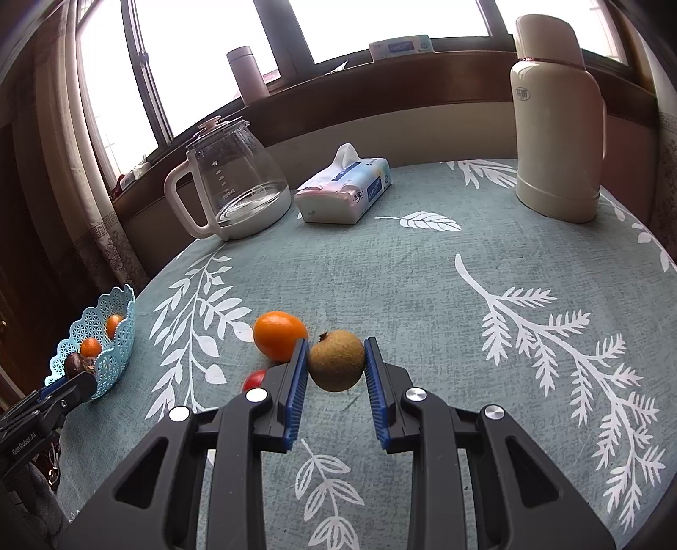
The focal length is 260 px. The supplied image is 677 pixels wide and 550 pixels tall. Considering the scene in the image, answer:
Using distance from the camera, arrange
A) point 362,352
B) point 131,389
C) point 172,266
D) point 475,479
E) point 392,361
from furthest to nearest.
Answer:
point 172,266 > point 131,389 > point 392,361 > point 362,352 > point 475,479

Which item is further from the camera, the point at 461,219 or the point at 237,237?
the point at 237,237

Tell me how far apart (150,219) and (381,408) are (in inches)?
39.00

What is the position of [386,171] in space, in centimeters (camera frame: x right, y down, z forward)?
(7.5, -16.2, 36.7)

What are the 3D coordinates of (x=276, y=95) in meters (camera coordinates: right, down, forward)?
(-0.131, -0.398, 0.453)

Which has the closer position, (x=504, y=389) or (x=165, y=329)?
(x=504, y=389)

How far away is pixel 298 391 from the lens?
0.291ft

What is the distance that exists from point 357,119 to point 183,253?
434 millimetres

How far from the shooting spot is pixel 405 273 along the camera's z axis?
22.0 centimetres

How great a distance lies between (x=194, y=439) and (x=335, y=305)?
6.58 inches

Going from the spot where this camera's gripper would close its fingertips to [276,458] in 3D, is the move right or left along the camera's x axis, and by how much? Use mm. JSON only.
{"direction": "left", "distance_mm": 38}

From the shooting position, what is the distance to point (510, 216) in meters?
0.237

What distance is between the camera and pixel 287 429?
0.069 meters

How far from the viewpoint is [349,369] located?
0.108 metres

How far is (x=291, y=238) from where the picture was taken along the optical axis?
1.102 ft

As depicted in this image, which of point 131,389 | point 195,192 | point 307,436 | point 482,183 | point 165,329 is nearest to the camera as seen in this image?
point 307,436

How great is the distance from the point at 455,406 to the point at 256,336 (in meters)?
0.144

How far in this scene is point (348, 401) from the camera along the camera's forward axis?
15.1 centimetres

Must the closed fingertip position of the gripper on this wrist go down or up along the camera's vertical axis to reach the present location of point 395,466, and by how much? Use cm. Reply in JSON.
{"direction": "down", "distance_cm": 6.3}

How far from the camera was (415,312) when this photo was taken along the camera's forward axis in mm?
188

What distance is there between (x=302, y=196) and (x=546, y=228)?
303mm

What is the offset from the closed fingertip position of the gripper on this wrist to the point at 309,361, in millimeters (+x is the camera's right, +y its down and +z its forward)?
(-13, 0, -17)

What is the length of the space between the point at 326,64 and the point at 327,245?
546mm

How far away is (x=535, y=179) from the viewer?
0.720 feet

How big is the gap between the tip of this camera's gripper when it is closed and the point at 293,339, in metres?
0.058

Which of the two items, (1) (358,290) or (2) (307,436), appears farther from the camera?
(1) (358,290)

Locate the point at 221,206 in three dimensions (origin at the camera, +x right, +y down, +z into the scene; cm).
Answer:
(-19.5, -12.3, 39.7)
